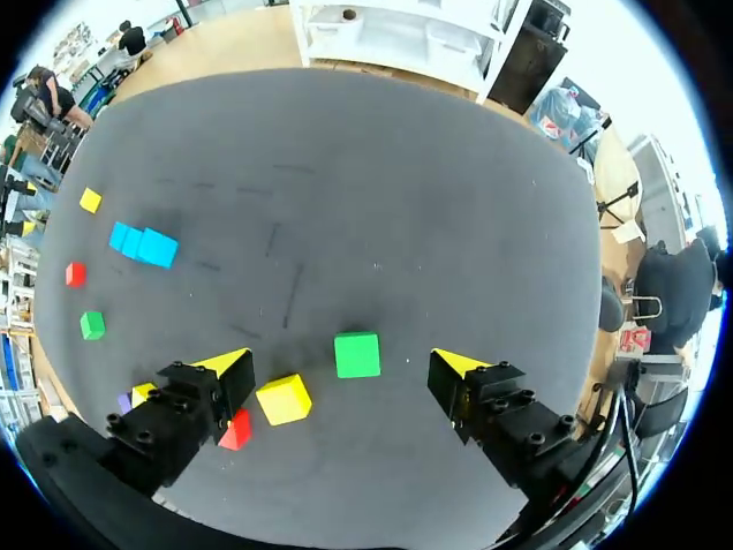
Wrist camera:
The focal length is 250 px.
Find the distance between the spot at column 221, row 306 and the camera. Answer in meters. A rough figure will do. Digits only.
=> 0.19
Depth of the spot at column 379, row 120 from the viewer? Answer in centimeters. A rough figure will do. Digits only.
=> 23
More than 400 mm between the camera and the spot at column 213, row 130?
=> No
